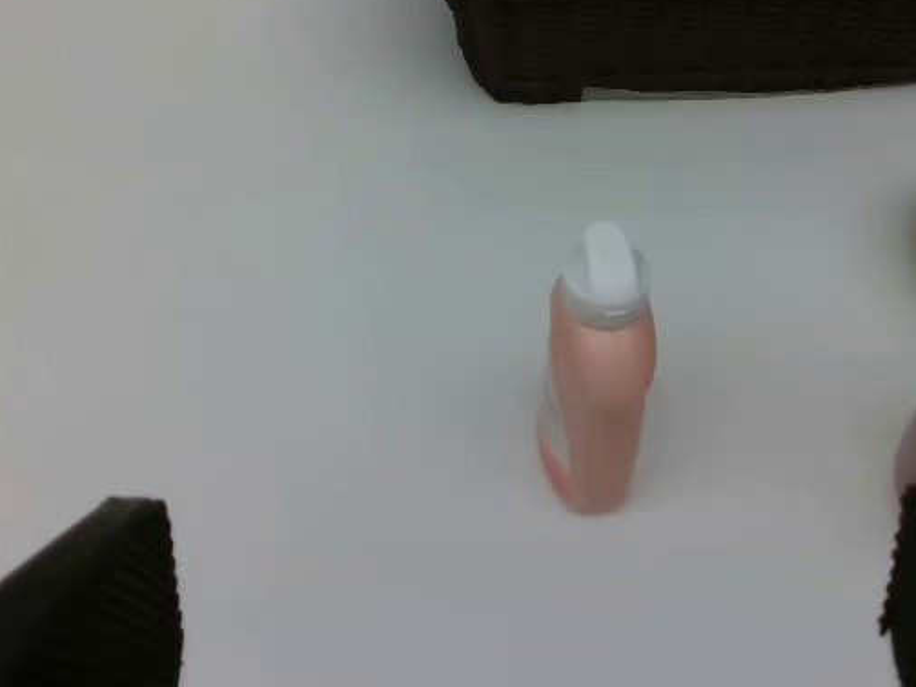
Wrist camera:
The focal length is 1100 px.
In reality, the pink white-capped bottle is 3.4 cm wide.
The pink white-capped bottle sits 34.5 cm from the camera.
